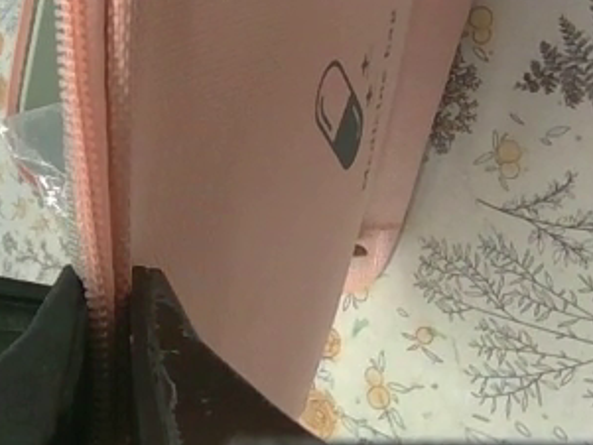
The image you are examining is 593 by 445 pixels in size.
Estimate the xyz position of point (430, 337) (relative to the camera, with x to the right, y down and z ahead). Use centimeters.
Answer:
(5.8, 5.2, 41.6)

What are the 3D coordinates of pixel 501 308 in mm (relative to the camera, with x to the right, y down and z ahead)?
(85, 36, 395)

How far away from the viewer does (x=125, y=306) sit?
4.81 inches

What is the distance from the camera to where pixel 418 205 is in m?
0.415

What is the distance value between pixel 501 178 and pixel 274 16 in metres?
0.239

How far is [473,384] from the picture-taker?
40.5 centimetres

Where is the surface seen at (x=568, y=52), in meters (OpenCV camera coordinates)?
(0.106, -0.069, 0.368)

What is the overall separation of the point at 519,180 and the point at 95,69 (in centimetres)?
29.7

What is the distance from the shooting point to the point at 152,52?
0.413 feet

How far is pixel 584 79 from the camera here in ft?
1.200

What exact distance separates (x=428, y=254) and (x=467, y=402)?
2.66 inches

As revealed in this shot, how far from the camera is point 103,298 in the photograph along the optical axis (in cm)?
12.0

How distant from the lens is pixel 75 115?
114 mm

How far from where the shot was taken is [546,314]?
0.383m

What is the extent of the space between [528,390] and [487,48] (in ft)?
0.482

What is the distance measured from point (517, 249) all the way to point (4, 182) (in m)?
0.410

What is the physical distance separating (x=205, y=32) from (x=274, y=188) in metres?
0.055

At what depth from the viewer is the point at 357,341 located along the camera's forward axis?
0.442m
